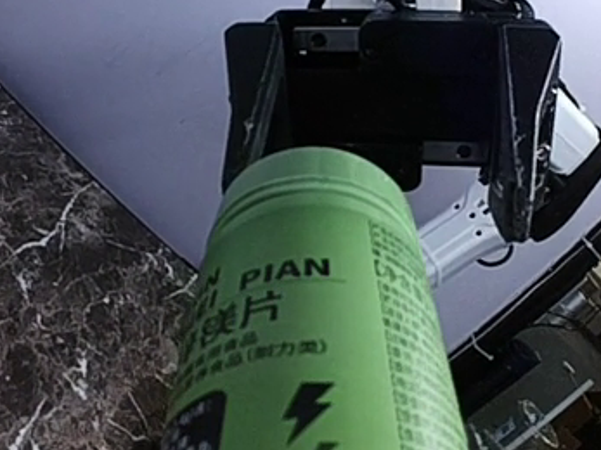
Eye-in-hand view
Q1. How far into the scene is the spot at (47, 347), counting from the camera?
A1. 464 mm

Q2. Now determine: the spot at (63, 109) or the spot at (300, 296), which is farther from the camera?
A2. the spot at (63, 109)

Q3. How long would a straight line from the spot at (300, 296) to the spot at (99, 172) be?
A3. 734 mm

